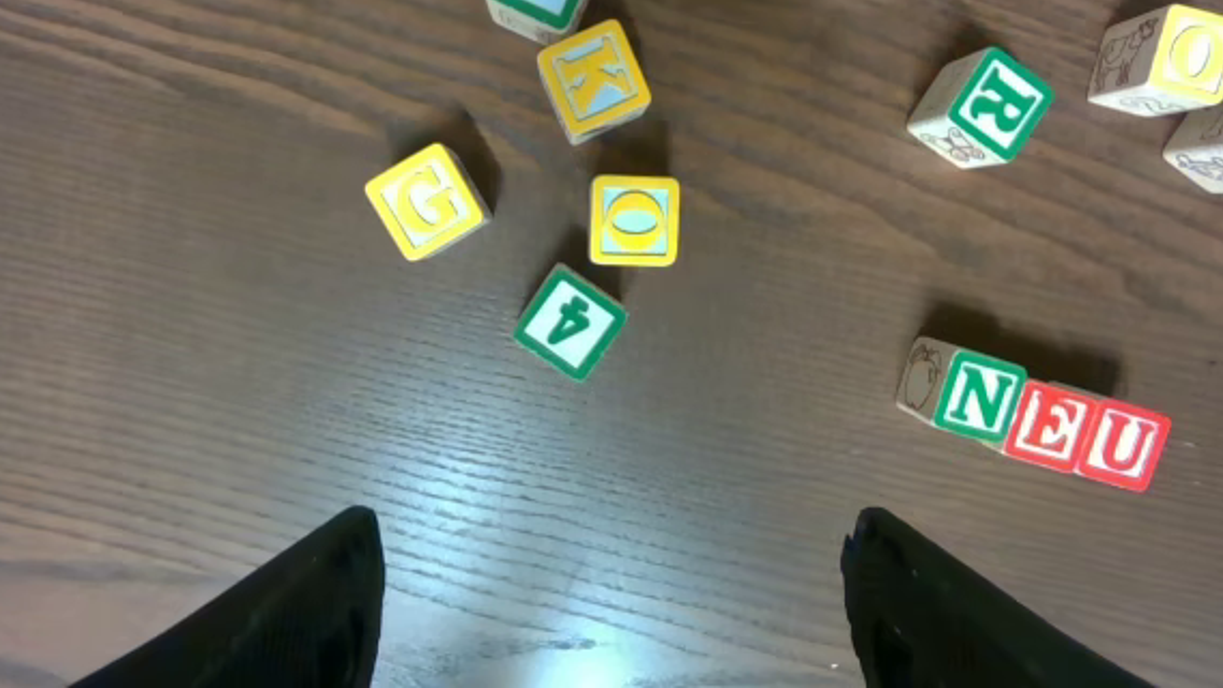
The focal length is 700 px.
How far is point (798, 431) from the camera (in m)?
0.28
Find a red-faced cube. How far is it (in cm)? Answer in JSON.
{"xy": [1123, 450], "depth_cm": 25.8}
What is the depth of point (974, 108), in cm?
24.1
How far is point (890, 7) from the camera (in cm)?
26.5
